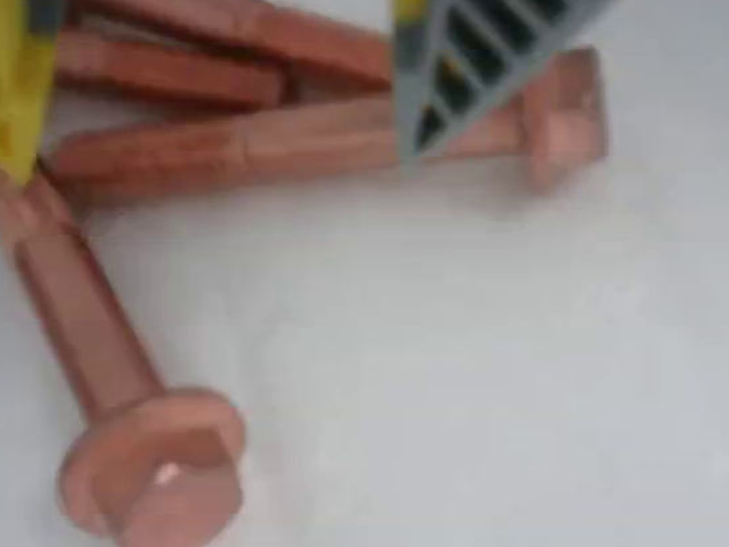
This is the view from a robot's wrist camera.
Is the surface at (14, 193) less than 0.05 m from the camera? No.
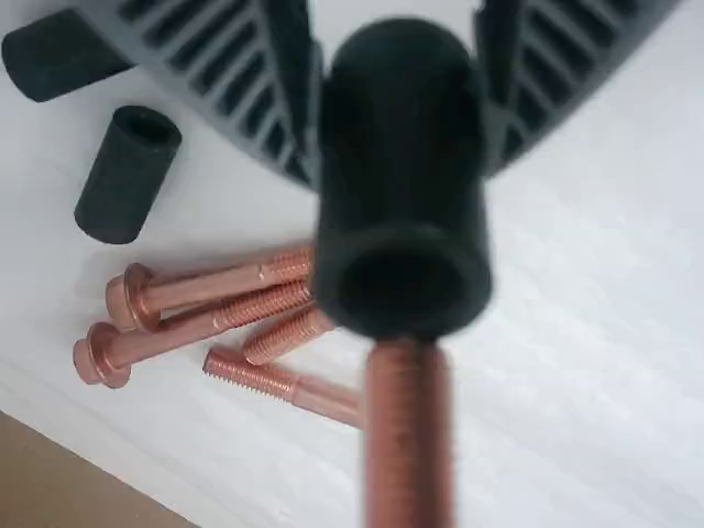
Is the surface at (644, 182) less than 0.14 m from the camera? No.
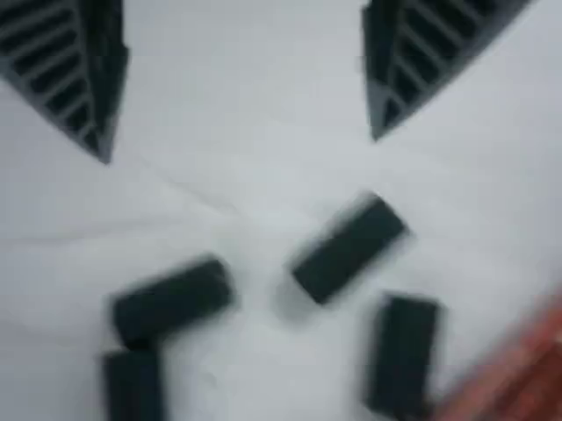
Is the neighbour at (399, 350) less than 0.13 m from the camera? No.
